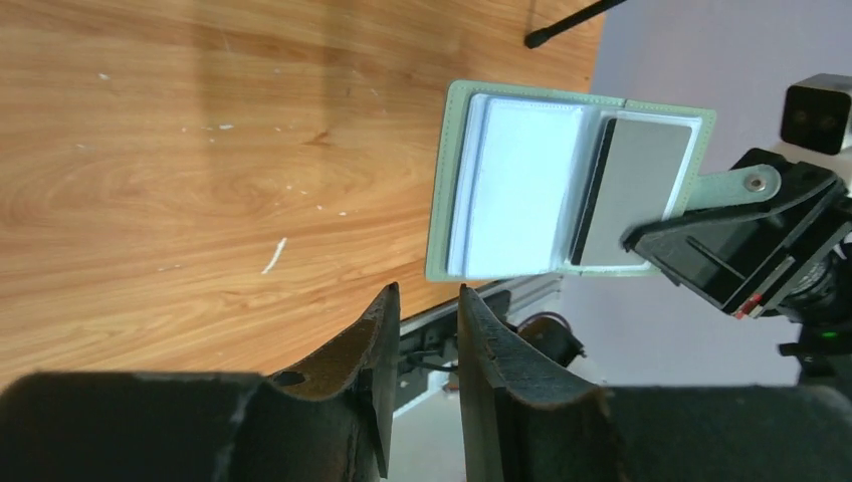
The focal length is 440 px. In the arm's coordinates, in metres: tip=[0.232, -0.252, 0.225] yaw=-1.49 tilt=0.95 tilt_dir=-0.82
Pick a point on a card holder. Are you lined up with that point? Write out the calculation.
Card holder: pixel (523, 185)
Going straight down, the gripper lands at: (186, 190)
Gap right in the image ≈ 0.096 m
Gap up in the image ≈ 0.019 m
Image right, in the arm's axes = (cos(yaw), sin(yaw)) = (cos(-1.49), sin(-1.49)) = (0.081, -0.997)
Image up, in the arm's axes = (-sin(yaw), cos(yaw)) = (0.997, 0.081)
Move = gap right · image right + gap up · image up = 0.096 · (0.081, -0.997) + 0.019 · (0.997, 0.081) = (0.027, -0.094) m
Target = tip + move = (0.232, -0.252) + (0.027, -0.094) = (0.259, -0.346) m
Length of the move = √(0.027² + (-0.094)²) = 0.098 m
Lined up (within 0.02 m)? 0.098 ≥ 0.02, so no
